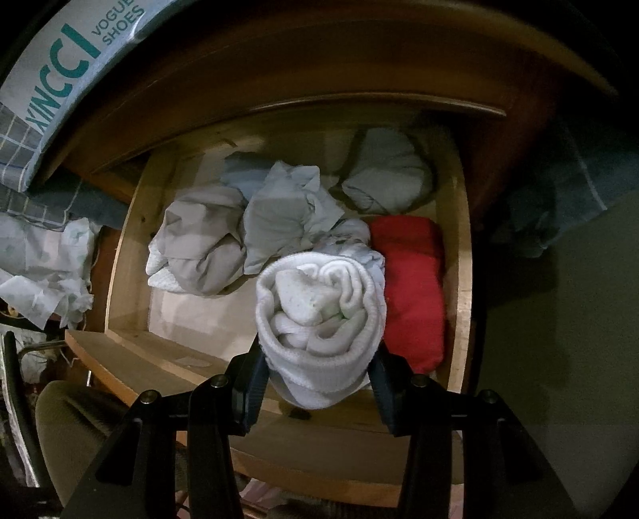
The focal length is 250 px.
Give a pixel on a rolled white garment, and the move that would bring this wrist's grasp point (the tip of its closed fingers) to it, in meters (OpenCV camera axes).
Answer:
(320,315), offset (-0.001, -0.020, -0.041)

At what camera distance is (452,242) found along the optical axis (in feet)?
0.525

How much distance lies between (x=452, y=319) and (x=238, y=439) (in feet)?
0.477

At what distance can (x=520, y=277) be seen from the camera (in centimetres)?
22.0

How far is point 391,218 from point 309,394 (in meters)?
0.153

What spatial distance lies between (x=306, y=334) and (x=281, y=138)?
0.281 meters

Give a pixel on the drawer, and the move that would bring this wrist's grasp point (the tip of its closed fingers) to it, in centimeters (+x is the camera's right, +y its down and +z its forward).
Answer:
(459, 256), offset (9.3, -4.7, 1.8)

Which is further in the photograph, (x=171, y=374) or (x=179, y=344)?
(x=179, y=344)

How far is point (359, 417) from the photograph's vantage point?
5.56 inches

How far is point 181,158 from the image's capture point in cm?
30.5

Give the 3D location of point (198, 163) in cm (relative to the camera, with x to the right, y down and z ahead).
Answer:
(-18.3, -16.3, 31.2)

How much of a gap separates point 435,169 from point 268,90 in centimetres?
17.4

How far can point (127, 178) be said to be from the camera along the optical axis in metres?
0.234

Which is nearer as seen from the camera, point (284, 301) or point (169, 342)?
point (284, 301)

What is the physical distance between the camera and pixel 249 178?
23.5 centimetres

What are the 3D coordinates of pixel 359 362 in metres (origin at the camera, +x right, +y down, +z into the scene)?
(0.014, 0.032, 0.082)

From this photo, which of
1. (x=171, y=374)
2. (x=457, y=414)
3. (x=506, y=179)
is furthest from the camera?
(x=171, y=374)

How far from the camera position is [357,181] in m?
0.206

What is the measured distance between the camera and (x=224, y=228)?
20.5 centimetres
